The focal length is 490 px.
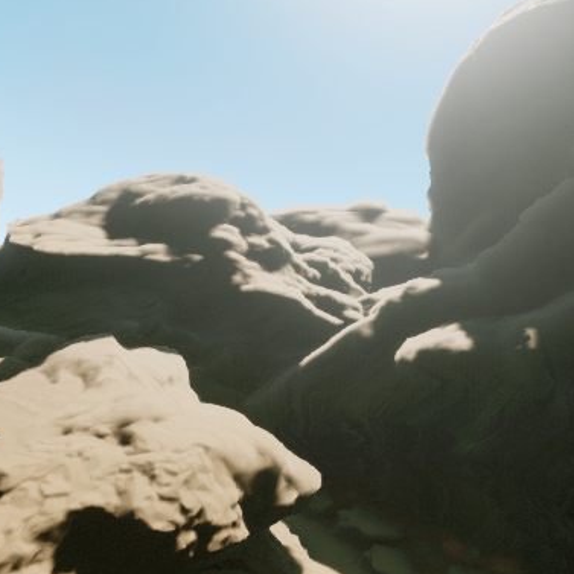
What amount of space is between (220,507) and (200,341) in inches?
1059

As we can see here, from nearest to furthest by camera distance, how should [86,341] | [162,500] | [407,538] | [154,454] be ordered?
[162,500]
[154,454]
[86,341]
[407,538]

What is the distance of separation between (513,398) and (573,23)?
4381cm

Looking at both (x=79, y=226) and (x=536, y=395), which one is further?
(x=79, y=226)

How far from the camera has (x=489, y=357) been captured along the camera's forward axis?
101 feet

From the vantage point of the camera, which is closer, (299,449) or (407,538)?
(407,538)

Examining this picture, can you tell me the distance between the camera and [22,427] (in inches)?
767

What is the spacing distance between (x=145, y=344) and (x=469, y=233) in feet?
121

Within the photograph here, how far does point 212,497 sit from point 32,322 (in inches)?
1038

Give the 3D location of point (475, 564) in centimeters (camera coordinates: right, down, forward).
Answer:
(919, 1387, 2602)

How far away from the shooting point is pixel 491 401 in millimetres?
28941

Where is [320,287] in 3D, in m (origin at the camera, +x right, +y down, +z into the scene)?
(3.14, 0.02, 52.22)

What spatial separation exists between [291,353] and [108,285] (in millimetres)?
20790

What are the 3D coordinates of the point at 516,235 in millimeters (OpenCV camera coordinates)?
(16642, -3837, 38697)

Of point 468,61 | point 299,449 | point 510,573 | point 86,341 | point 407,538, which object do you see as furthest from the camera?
point 468,61

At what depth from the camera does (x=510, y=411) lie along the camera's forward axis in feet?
89.4

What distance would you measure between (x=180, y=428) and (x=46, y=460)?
5655 mm

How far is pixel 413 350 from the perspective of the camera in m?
33.5

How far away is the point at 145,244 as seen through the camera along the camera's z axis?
3703 centimetres

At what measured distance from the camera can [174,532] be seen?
17.0 metres

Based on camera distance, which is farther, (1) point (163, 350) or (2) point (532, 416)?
(1) point (163, 350)

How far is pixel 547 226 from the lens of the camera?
36499mm

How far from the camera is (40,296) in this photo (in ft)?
114
